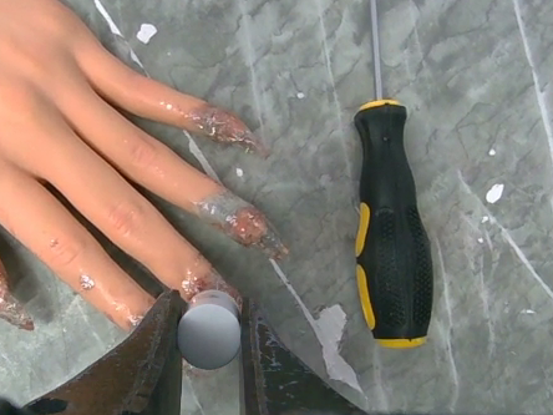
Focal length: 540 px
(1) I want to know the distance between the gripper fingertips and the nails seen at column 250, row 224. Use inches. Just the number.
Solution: 1.5
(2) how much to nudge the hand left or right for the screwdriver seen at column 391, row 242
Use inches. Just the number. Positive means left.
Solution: -2.2
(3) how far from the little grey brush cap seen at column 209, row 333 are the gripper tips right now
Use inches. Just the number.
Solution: 1.0
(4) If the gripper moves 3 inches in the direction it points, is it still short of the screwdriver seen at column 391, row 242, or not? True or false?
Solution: false
